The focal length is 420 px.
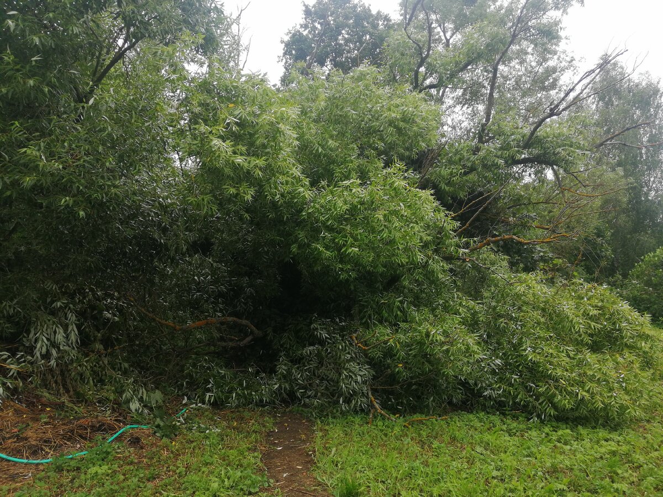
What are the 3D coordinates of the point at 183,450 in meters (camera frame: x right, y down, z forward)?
(-1.28, 1.75, 3.65)

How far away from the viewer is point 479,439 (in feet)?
13.1

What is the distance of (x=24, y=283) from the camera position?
153 inches

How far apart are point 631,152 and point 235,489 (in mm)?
17896

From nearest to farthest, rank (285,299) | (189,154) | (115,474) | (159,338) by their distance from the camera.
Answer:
(115,474)
(189,154)
(159,338)
(285,299)

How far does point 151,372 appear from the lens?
4.93m

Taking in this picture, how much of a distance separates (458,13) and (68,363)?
10564 millimetres

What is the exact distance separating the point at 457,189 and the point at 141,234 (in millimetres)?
5373

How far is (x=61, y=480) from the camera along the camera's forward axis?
116 inches

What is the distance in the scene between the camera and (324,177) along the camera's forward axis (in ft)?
18.4

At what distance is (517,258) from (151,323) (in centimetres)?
747

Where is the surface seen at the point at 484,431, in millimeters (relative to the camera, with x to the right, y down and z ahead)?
(1544, 1845, 4262)

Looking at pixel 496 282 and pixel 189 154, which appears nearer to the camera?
pixel 189 154

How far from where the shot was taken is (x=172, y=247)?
478 centimetres

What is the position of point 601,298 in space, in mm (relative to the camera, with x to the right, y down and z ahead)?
(3553, 658, 5551)

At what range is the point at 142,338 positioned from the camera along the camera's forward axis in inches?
199

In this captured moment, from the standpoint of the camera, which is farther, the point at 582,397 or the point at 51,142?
the point at 582,397

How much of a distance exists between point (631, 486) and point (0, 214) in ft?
18.2

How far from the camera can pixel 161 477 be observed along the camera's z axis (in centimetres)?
322

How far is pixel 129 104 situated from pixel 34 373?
2.57m

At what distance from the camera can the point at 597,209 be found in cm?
1234

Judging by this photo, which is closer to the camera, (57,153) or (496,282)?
(57,153)

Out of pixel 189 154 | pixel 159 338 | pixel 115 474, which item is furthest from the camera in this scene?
pixel 159 338
